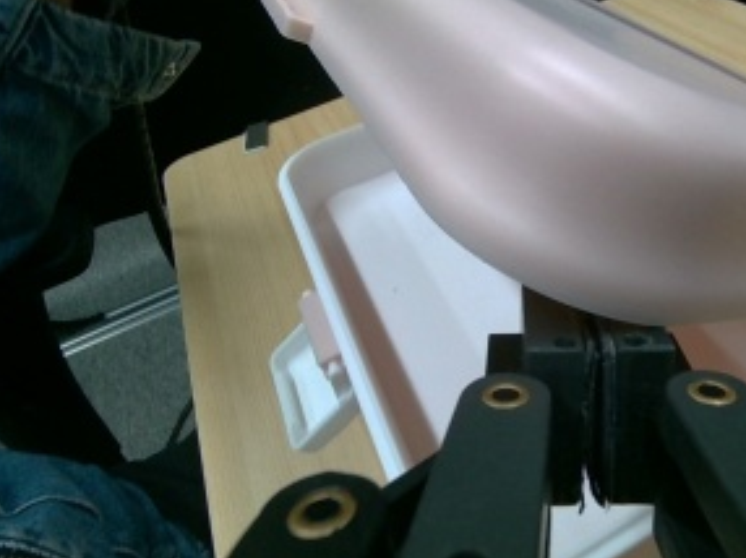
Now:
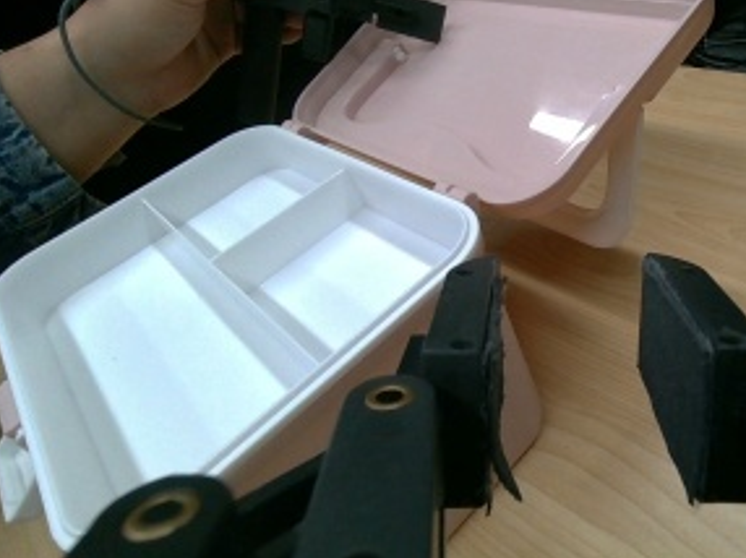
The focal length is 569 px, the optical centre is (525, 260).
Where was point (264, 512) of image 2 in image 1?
on the gripper
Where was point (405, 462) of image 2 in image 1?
on the gripper
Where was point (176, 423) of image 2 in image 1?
hidden
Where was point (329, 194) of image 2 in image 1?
hidden
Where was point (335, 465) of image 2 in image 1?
on the gripper
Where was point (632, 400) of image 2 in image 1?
out of view
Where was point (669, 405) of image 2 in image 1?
on the gripper
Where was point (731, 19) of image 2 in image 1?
out of view
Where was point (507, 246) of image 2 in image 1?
out of view
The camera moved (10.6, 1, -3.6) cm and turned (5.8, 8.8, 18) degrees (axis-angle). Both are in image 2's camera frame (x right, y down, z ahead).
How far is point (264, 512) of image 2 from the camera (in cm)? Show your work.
In image 1: it moves with the camera, so can't triangulate
Estimated depth: about 6.3 cm
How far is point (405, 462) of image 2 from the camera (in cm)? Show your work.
In image 1: it moves with the camera, so can't triangulate
Estimated depth: about 5.7 cm
